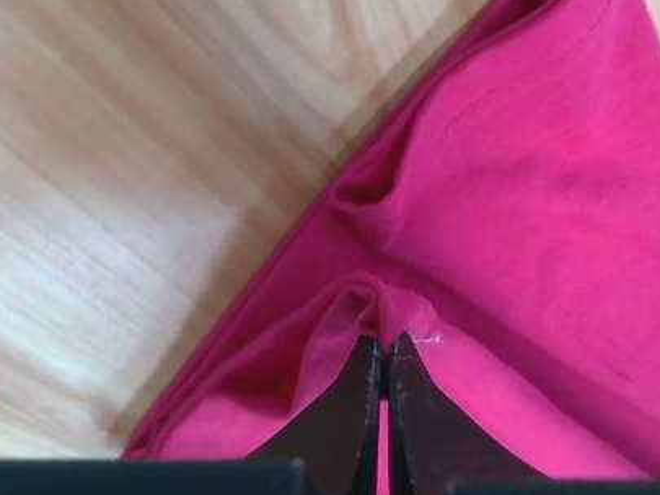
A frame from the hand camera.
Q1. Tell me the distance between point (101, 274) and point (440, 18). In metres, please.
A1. The distance is about 0.104 metres.

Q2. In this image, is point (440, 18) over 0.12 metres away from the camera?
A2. Yes

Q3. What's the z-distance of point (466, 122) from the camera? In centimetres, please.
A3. About 17.3 centimetres.

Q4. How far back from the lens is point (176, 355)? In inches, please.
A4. Maybe 7.1 inches.

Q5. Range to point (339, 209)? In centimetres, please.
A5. 16.9 centimetres from the camera.

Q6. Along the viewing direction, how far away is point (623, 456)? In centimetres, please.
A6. Maybe 34.4 centimetres.

